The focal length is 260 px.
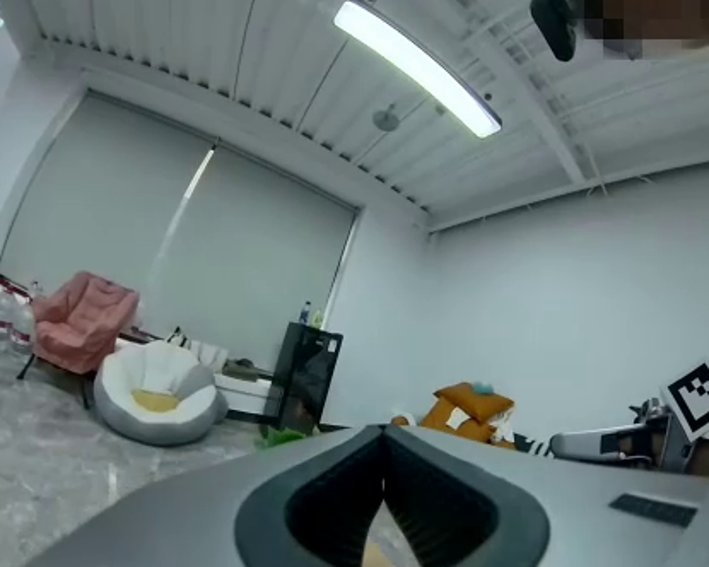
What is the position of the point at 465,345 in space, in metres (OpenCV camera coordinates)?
(1.071, 0.602, 2.310)

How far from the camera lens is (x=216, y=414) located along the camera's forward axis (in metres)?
1.71

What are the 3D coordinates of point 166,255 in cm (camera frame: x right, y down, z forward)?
(-176.0, -28.0, 216.6)

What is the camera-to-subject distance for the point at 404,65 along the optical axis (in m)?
1.20

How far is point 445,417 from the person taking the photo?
5.629 feet

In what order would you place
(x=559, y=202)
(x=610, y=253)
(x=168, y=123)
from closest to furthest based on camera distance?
(x=610, y=253) < (x=559, y=202) < (x=168, y=123)

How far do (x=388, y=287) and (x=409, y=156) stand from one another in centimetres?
145.5

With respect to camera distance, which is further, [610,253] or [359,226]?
[359,226]

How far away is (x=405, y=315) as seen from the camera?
9.976 ft

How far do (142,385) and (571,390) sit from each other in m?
3.08

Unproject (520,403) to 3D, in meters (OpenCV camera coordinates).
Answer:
(1.267, 0.925, 1.630)

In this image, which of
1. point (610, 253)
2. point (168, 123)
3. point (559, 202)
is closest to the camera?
point (610, 253)

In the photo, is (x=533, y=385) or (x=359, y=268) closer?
(x=533, y=385)

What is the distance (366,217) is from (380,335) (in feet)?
4.50

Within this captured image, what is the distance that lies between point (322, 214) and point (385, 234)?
0.78 meters

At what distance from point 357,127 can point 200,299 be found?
2190 millimetres

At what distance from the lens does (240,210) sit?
2.51 meters

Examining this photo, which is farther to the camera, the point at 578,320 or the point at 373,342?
the point at 373,342

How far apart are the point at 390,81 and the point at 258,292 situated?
86.25 inches

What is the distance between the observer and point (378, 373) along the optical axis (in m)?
2.79

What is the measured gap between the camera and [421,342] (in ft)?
9.28

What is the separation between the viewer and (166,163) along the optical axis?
219.4cm

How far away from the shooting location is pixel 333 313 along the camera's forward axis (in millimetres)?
2670
